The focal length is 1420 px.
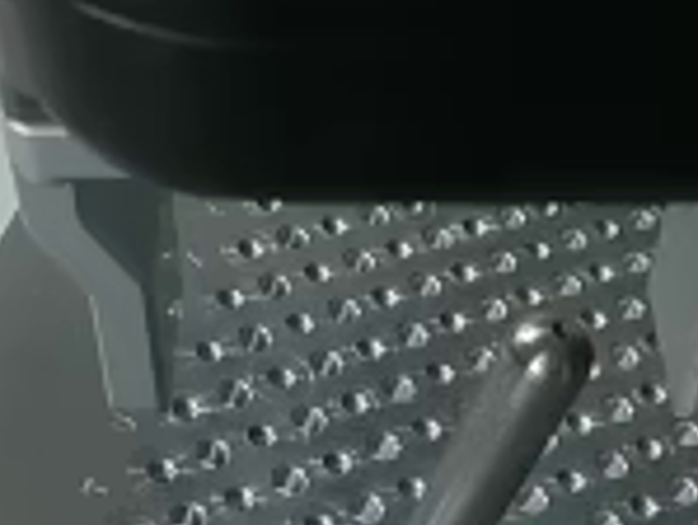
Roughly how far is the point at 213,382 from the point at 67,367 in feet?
0.121

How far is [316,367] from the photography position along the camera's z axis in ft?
1.234

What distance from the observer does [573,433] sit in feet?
1.254

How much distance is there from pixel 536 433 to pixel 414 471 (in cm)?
17.5

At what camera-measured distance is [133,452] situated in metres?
0.342

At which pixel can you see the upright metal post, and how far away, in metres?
[438, 517], 0.205 metres

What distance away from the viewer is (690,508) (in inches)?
14.77

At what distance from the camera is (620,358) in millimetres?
411

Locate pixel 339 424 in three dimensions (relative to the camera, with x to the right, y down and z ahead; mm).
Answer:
(-2, 41, 363)

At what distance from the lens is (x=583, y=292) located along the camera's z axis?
0.419 m

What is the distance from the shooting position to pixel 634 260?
1.432 ft

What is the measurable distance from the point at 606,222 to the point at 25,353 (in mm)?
188

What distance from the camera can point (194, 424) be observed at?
351 millimetres

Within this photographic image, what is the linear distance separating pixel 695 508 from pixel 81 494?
161 mm

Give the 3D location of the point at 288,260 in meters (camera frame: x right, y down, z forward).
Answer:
(-0.017, -0.001, 0.396)
